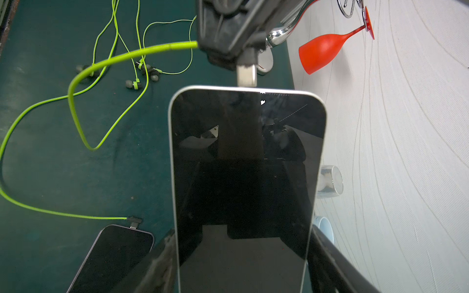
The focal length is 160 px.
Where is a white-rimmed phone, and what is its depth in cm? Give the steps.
Pixel: (246, 136)
Endpoints: (172, 189), (315, 189)
Apparent span = 315 − 172 = 143 px
Physical span ≈ 7.1 cm
Distance = focal length × physical span ÷ apparent span = 160 × 7.1 ÷ 143 = 7.9 cm
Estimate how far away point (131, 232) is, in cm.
24.6
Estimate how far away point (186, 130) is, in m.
0.075
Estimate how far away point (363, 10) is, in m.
0.388
